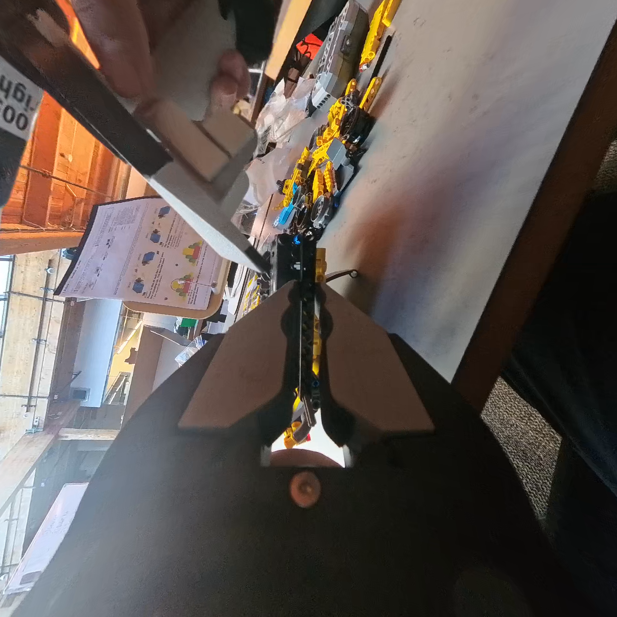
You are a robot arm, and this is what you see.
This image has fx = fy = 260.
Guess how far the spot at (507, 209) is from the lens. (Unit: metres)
0.118 m

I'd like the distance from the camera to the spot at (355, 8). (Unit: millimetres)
300 mm

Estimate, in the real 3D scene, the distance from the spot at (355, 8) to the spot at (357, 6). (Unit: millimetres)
4 mm

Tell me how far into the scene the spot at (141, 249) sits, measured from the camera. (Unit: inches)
25.1 in

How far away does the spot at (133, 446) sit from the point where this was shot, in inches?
2.4 in

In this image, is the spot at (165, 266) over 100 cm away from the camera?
no

